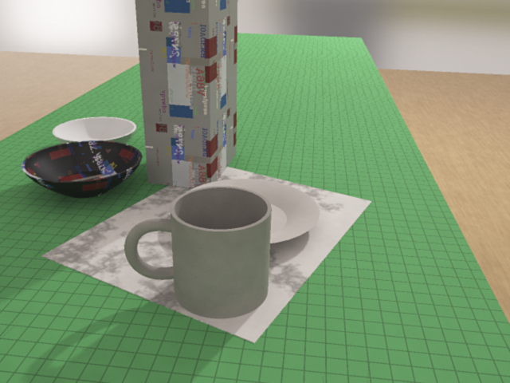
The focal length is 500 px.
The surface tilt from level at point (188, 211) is 90°.
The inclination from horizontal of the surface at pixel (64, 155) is 48°.
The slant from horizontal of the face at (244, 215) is 90°.
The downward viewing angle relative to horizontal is 25°.
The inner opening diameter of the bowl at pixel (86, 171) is 13 cm.
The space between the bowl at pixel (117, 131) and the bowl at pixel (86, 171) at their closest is 2 cm.
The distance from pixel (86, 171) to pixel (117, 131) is 15 cm.
